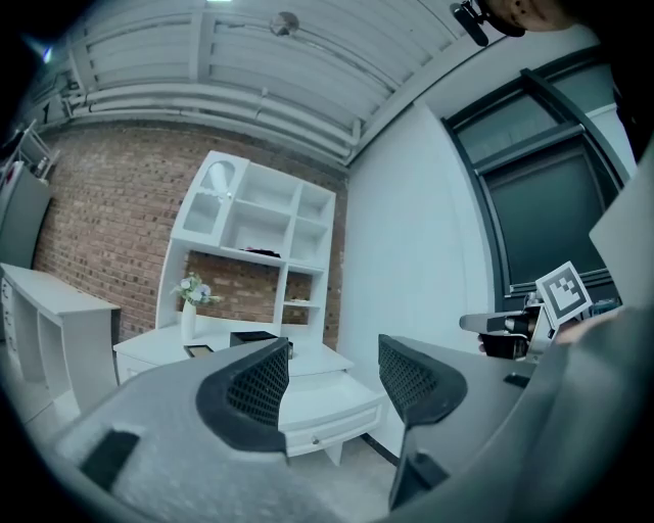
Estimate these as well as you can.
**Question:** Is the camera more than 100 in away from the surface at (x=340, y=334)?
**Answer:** No

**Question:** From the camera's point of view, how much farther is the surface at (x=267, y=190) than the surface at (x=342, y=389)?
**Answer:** 25.2 in

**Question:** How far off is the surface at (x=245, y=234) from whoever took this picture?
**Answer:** 41.9 in

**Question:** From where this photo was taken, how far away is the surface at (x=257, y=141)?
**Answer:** 51.0 in

